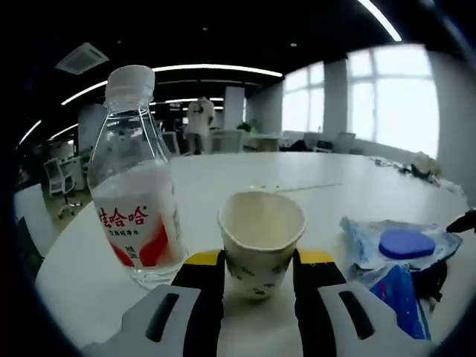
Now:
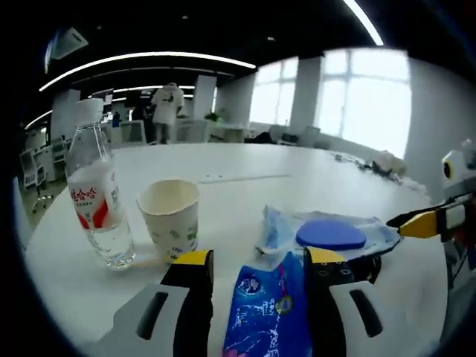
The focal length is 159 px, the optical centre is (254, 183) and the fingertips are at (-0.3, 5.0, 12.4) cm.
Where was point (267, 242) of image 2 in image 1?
[360, 256]
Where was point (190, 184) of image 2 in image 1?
[277, 196]
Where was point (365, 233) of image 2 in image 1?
[434, 240]
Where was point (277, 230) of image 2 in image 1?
[362, 243]
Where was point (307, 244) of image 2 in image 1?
[392, 254]
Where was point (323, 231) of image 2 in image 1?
[401, 240]
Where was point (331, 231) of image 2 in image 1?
[406, 240]
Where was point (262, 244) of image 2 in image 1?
[356, 259]
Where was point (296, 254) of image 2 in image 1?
[402, 267]
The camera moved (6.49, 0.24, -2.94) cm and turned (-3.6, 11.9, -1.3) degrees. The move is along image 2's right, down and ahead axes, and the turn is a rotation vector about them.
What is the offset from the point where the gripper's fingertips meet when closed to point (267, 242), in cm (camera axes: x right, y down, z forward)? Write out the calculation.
Match in image 1: (360, 256)
Lens distortion: too large to triangulate
Depth by eye: about 18.4 cm
Right of the camera: about 1.6 cm
Down from the camera: about 7.2 cm
From the fingertips = (right, down, depth) - fingertips = (1.6, 7.2, 18.4) - (-0.3, 5.0, 12.4) = (1.9, 2.2, 6.0) cm
Would the fingertips close on that exact spot? no
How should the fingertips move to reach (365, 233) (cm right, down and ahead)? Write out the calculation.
Match in image 1: (434, 240)
Lens distortion: too large to triangulate
Depth by eye: about 19.0 cm
Right of the camera: about 17.1 cm
Down from the camera: about 7.7 cm
From the fingertips = (right, down, depth) - fingertips = (17.1, 7.7, 19.0) - (-0.3, 5.0, 12.4) = (17.4, 2.7, 6.6) cm
Would the fingertips close on that exact spot? no
